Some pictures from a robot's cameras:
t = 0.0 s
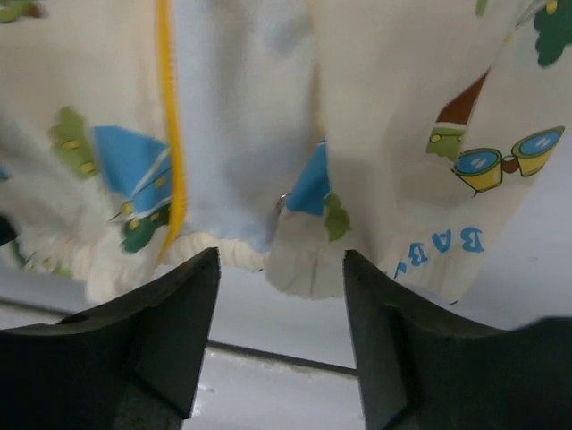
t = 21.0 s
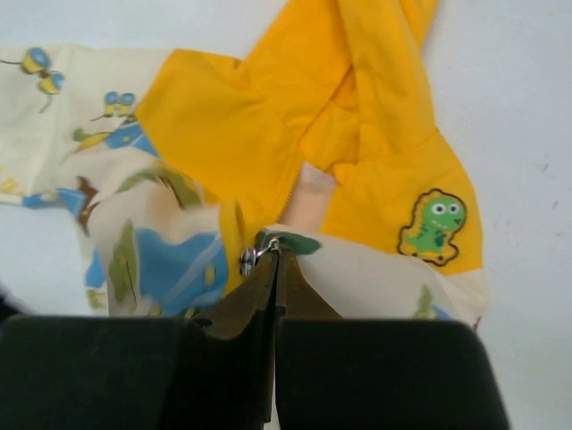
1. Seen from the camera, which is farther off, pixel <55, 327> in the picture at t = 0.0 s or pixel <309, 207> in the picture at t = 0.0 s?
pixel <309, 207> in the picture at t = 0.0 s
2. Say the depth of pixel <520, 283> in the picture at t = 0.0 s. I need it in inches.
roughly 8.2 inches
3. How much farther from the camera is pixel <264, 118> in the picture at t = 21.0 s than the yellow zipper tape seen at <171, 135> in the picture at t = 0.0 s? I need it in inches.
6.2 inches
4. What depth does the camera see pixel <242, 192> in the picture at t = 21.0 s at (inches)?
roughly 12.0 inches
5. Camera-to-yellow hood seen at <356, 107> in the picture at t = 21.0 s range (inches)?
roughly 12.6 inches
